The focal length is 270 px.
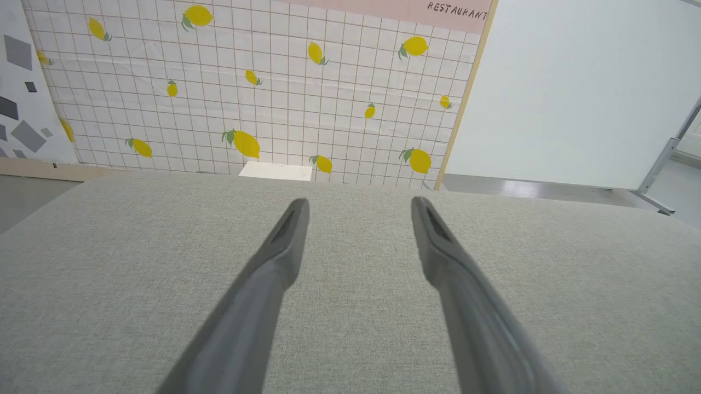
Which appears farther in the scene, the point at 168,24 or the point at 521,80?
the point at 521,80

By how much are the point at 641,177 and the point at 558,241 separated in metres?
1.464

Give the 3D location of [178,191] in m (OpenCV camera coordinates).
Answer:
(-0.228, 0.006, 0.358)

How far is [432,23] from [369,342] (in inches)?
32.16

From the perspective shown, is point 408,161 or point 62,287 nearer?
point 62,287

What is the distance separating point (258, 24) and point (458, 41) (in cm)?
56.0

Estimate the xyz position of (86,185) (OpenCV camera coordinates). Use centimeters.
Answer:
(-37.6, -0.2, 37.0)

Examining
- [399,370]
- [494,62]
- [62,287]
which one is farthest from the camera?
[494,62]

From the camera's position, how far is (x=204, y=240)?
0.276 m

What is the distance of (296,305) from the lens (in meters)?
0.221

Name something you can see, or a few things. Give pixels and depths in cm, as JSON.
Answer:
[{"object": "pale wall panel", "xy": [575, 92], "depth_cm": 101.4}]

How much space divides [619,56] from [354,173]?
109.6 cm

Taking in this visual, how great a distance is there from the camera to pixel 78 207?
31.8 cm

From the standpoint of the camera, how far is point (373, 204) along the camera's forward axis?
37.1cm

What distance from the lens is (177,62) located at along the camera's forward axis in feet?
2.453

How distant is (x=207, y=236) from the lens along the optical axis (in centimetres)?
28.3

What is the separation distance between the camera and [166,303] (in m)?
0.211

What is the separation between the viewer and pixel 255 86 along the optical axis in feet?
2.606
